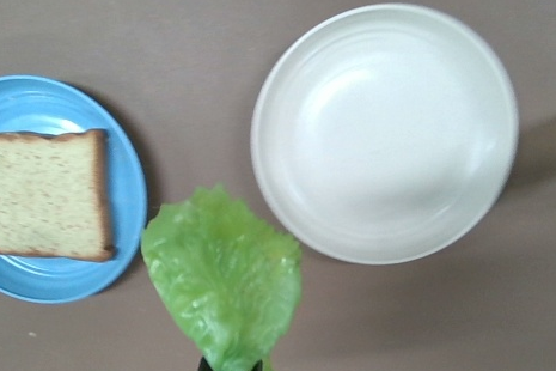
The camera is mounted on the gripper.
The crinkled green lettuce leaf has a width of 0.05 metres.
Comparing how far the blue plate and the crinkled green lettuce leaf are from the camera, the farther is the blue plate.
